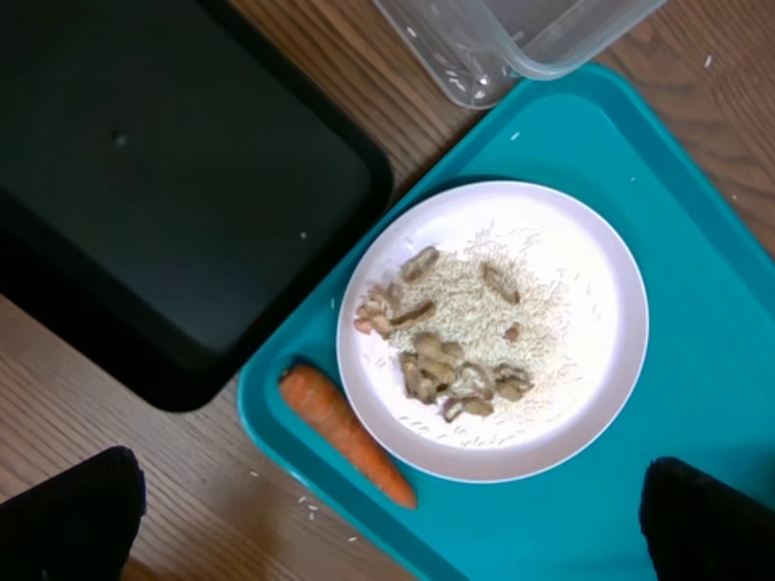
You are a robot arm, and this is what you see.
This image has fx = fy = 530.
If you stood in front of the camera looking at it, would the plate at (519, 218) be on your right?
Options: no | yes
no
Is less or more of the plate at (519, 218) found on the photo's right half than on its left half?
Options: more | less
more
